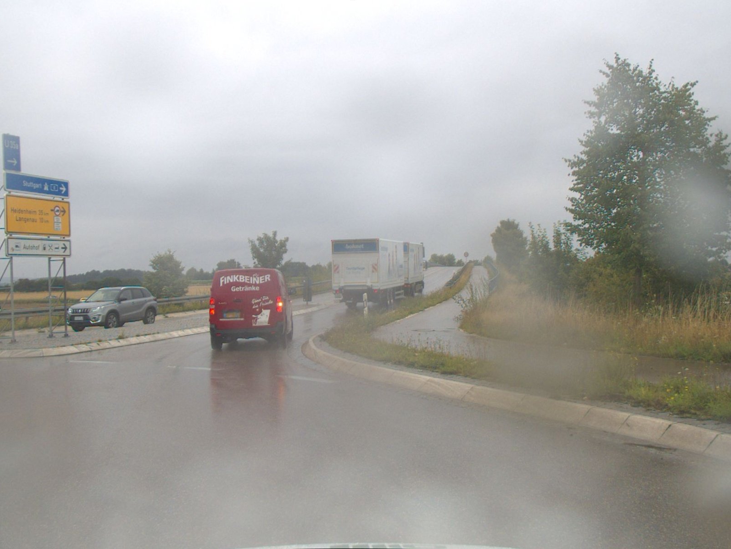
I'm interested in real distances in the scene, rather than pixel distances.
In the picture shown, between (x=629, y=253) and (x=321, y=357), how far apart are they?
24.1 feet

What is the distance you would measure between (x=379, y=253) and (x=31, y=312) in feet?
54.6

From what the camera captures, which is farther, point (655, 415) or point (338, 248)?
point (338, 248)

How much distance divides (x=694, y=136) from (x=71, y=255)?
16.7m

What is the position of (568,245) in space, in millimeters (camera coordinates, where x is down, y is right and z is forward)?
(-1204, 8955, 32816)

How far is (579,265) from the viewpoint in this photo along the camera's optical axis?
96.4 ft

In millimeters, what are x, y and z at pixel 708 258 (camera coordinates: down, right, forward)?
(-422, 9331, 20255)

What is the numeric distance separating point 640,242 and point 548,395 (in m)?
9.14

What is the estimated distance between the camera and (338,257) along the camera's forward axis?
1497 inches

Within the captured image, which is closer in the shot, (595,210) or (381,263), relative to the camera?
(595,210)

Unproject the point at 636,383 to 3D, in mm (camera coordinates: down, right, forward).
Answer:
(1174, 3064, 8418)

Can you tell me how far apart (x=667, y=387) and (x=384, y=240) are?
1236 inches

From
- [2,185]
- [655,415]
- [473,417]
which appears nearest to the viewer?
[655,415]

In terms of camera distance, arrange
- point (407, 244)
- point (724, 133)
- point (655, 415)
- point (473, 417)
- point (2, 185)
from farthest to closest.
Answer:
point (407, 244), point (2, 185), point (724, 133), point (473, 417), point (655, 415)

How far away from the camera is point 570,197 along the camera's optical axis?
20.4 m

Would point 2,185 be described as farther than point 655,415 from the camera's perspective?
Yes

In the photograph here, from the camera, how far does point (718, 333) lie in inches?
459

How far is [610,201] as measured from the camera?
18042 mm

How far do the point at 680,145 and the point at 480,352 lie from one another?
1000 centimetres

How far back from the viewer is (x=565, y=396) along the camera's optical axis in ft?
27.7

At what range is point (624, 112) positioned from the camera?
16.9 m

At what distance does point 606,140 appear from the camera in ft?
58.2

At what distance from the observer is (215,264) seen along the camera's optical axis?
17.4 meters
